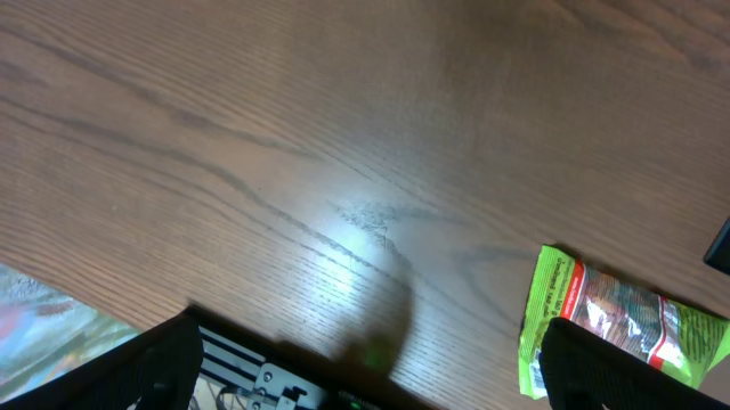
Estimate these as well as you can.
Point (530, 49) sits 29.8 cm from the camera.
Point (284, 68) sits 33.3 cm from the camera.
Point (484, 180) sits 32.3 cm from the camera.
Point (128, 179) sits 38.0 cm from the camera.
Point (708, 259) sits 30.3 cm from the camera.
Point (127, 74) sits 35.8 cm from the camera.
